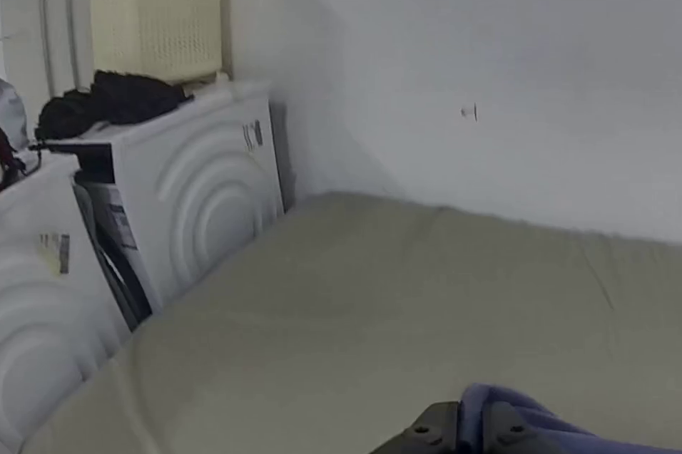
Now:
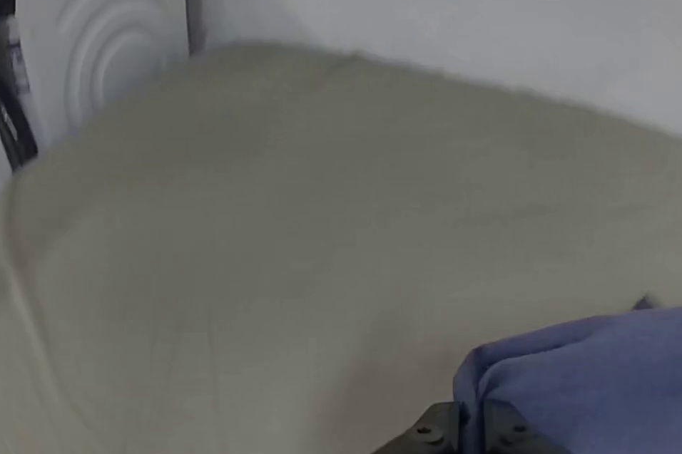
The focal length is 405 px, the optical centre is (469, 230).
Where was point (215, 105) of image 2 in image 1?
[315, 266]
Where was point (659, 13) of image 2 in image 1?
out of view
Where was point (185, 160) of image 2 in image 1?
[295, 332]
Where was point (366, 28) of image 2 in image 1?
[450, 180]
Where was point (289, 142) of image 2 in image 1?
[391, 314]
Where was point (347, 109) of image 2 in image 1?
[441, 270]
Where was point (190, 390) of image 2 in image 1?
out of view
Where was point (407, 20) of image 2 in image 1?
[488, 172]
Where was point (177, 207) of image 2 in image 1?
[295, 386]
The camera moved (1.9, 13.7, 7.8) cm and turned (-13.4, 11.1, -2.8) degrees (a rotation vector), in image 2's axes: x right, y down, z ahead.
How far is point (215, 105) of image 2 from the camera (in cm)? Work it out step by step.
Match in image 1: (315, 266)
Lens distortion: too large to triangulate
Depth ≈ 77.8 cm
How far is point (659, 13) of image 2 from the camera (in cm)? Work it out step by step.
Match in image 1: out of view, so can't triangulate
Depth ≈ 91.0 cm
